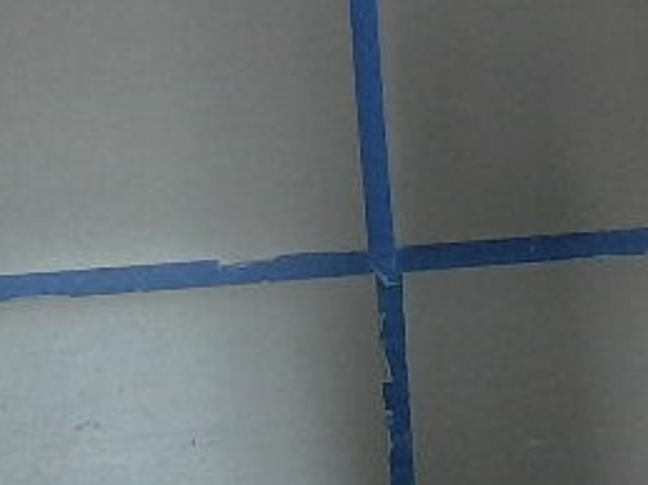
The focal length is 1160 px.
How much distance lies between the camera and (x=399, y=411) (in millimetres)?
446

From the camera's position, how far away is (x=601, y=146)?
1.445 feet

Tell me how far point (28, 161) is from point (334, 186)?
4.56 inches

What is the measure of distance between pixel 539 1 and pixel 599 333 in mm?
128

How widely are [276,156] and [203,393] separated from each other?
95 mm

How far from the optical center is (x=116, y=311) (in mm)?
442

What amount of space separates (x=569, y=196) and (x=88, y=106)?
185 mm

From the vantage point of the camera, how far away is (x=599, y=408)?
447 mm

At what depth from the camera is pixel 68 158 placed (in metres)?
0.437

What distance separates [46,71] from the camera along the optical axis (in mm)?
435

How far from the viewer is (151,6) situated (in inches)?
17.09

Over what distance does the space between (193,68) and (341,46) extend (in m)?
0.056

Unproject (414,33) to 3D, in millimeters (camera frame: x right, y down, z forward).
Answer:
(34, -78, 436)

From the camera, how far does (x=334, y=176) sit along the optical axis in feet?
1.442

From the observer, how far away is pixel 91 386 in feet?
1.455

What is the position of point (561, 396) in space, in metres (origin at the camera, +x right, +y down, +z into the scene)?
(0.091, 0.059, 0.447)

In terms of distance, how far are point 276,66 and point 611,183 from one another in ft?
0.440

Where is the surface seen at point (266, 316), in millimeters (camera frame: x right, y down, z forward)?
(-22, 28, 443)
